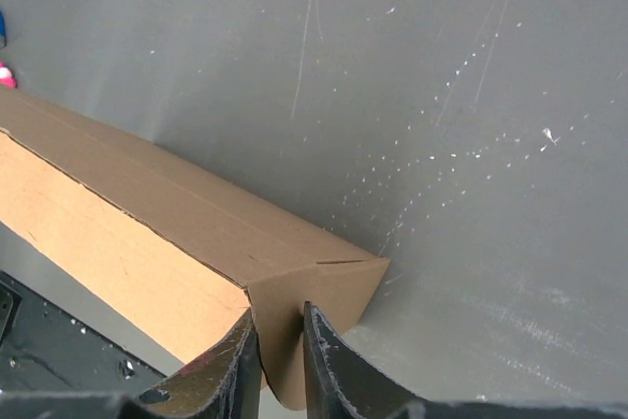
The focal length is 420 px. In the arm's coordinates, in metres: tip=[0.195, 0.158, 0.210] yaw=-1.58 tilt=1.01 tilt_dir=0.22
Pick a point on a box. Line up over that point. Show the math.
Box: at (180, 249)
Where the gripper would land: (287, 312)
Error right in the image ≈ -0.045 m
Error up in the image ≈ 0.025 m
Image right, in the arm's axes = (cos(yaw), sin(yaw)) = (cos(-1.58), sin(-1.58)) = (-0.009, -1.000)
Image up, in the arm's axes = (-sin(yaw), cos(yaw)) = (1.000, -0.009)
Move = error right × image right + error up × image up = -0.045 × (-0.009, -1.000) + 0.025 × (1.000, -0.009) = (0.025, 0.045) m
New position = tip + move = (0.195, 0.158) + (0.025, 0.045) = (0.220, 0.203) m
Length of the move = √(0.025² + 0.045²) = 0.051 m
Already lined up (within 0.02 m)? 0.051 ≥ 0.02, so no
